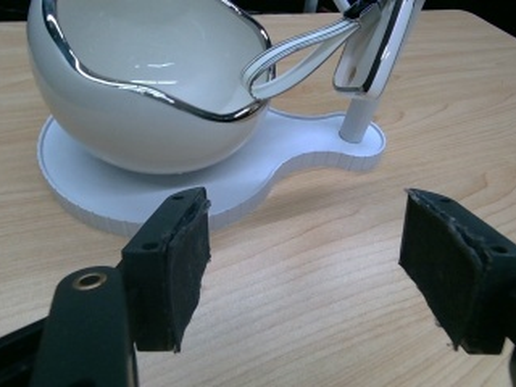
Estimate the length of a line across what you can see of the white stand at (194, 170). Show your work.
Physical size ≈ 23.2 cm
Endpoints: (47, 179), (377, 160)
Size in pixels = √((377 − 47)² + (179 − 160)²) = 331 px
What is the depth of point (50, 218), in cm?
21.1
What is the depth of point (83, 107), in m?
0.164
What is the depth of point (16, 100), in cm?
27.8
